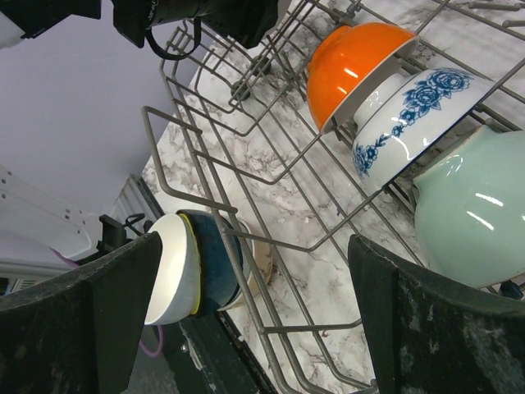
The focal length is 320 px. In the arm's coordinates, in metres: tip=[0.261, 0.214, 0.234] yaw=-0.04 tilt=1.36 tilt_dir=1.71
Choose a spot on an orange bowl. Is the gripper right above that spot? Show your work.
Orange bowl: at (350, 63)
Where the gripper would land: (413, 291)
Error right in the image ~ 0.026 m (measured in the arm's xy plane; from this camera angle, the point appears left of the landing spot)
Error up in the image ~ 0.163 m
Image right, in the arm's axes = (cos(yaw), sin(yaw)) = (cos(-0.04), sin(-0.04)) = (0.999, -0.040)
Image up, in the arm's axes = (-sin(yaw), cos(yaw)) = (0.040, 0.999)
Move = error right * image right + error up * image up = 0.026 * (0.999, -0.040) + 0.163 * (0.040, 0.999) = (0.032, 0.162) m
New position = tip + move = (0.261, 0.214) + (0.032, 0.162) = (0.293, 0.376) m
Length of the move = sqrt(0.032**2 + 0.162**2) = 0.165 m
Lined up (within 0.02 m)? 0.165 >= 0.02, so no
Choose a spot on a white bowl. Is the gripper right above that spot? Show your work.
White bowl: at (413, 110)
Where the gripper would land: (413, 291)
Error right in the image ~ 0.063 m
Error up in the image ~ 0.094 m
Image right, in the arm's axes = (cos(yaw), sin(yaw)) = (cos(-0.04), sin(-0.04)) = (0.999, -0.040)
Image up, in the arm's axes = (-sin(yaw), cos(yaw)) = (0.040, 0.999)
Move = error right * image right + error up * image up = 0.063 * (0.999, -0.040) + 0.094 * (0.040, 0.999) = (0.067, 0.091) m
New position = tip + move = (0.261, 0.214) + (0.067, 0.091) = (0.328, 0.305) m
Length of the move = sqrt(0.067**2 + 0.091**2) = 0.113 m
Lined up (within 0.02 m)? 0.113 >= 0.02, so no
